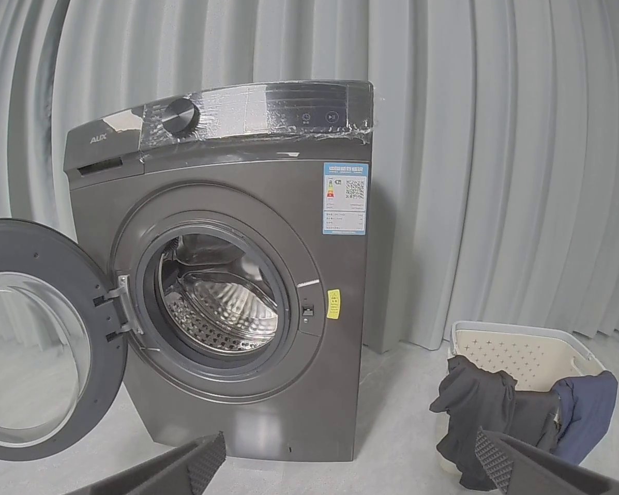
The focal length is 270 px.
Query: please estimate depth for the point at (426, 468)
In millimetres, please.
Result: 506
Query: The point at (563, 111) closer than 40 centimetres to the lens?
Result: No.
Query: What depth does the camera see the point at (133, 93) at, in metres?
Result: 0.902
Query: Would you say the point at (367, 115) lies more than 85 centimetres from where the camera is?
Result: No.
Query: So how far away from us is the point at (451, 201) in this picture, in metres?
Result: 0.916
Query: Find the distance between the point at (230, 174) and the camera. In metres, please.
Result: 0.423
